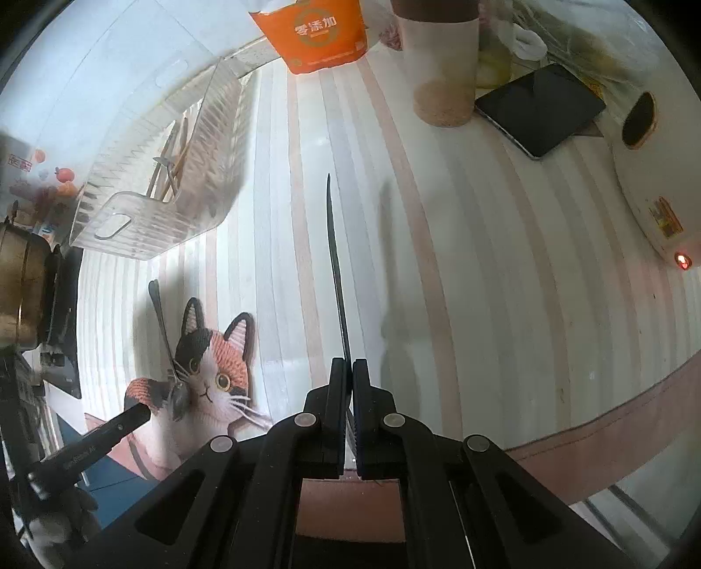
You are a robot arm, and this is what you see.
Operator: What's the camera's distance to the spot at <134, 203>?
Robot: The depth is 146 mm.
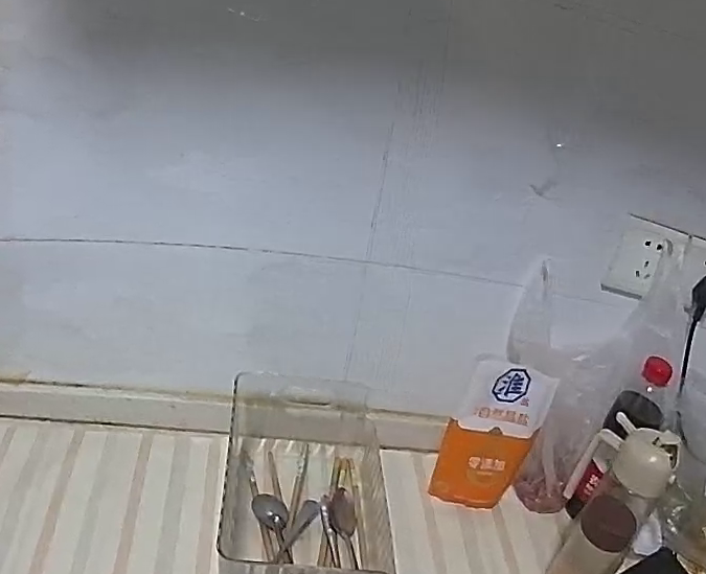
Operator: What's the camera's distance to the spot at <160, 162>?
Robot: The depth is 579 mm.
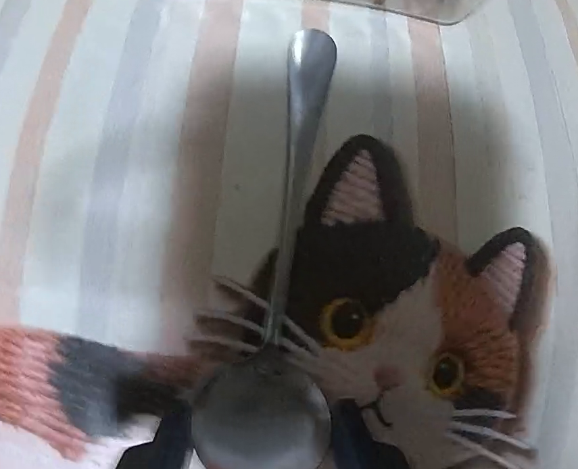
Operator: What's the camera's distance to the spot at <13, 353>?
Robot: The depth is 112 mm.
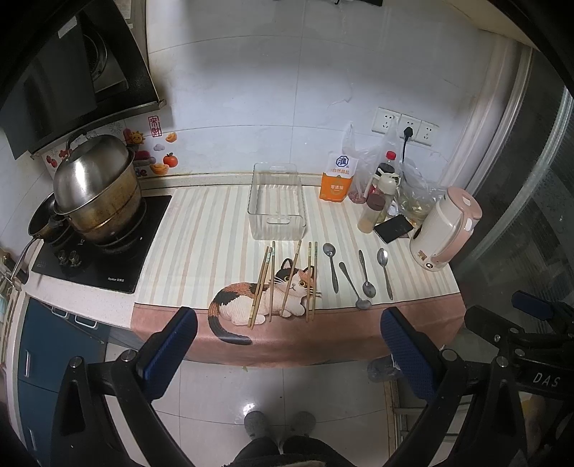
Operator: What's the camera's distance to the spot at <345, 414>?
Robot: The depth is 911 mm.
